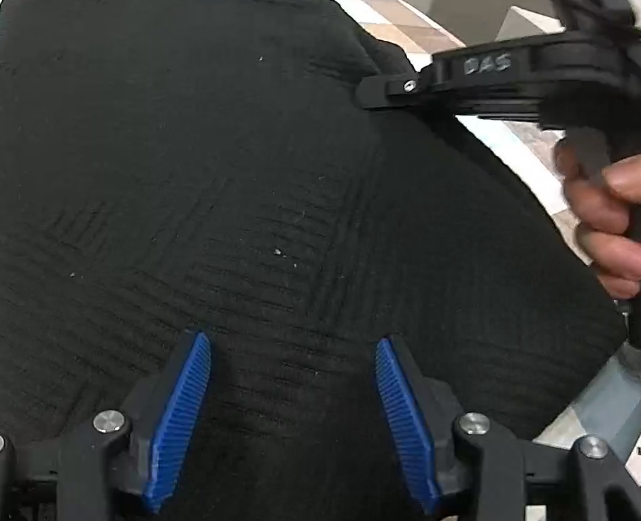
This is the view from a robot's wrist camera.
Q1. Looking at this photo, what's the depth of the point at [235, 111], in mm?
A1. 203

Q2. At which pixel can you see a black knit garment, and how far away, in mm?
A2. [195, 188], 168 millimeters

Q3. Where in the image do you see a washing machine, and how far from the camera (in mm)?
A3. Not in the image

